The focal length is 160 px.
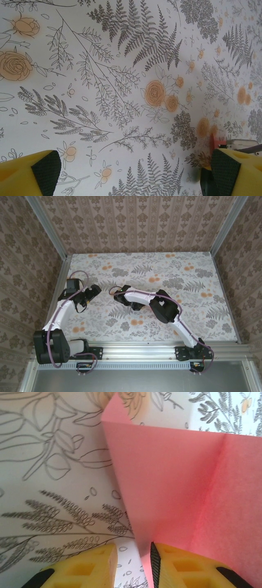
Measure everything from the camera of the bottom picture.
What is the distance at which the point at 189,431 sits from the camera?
9.4 centimetres

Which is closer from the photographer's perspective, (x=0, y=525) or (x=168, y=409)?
(x=0, y=525)

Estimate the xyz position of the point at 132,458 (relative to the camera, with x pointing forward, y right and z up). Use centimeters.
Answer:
(7.9, 0.0, 1.6)

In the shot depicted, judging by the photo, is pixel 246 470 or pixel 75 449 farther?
pixel 246 470

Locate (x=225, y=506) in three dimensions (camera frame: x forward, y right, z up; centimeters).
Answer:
(9.7, 5.7, -1.0)

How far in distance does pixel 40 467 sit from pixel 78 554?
0.043m

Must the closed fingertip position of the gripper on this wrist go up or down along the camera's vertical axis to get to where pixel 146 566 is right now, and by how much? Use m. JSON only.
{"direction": "down", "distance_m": 0.021}

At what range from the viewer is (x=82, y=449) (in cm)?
6.4

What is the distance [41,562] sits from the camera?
67mm

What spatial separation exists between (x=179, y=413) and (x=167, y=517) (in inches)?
2.57

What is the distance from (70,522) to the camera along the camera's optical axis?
0.070m

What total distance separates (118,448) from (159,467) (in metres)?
0.028

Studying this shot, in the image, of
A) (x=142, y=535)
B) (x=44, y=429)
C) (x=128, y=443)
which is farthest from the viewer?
(x=142, y=535)

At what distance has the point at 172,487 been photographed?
0.327ft

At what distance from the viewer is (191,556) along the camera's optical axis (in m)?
0.071

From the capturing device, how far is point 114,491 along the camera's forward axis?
8.0 cm

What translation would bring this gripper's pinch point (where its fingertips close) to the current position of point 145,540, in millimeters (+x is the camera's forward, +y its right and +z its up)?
(11, 8, 3)

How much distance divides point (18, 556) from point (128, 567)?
67 millimetres

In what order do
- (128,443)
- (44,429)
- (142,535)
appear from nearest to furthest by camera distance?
(44,429)
(128,443)
(142,535)

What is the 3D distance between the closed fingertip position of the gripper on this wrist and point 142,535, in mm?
12

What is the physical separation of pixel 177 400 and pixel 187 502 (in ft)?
0.212

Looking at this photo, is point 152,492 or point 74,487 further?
point 152,492

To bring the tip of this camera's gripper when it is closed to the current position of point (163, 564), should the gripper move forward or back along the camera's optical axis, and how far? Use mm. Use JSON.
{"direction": "back", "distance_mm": 28}

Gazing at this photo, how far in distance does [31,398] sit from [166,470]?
7.0 centimetres

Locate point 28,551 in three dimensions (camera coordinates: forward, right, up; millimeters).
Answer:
(62, -41, -24)

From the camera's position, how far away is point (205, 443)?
102mm

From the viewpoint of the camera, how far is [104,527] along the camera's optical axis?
0.083 m
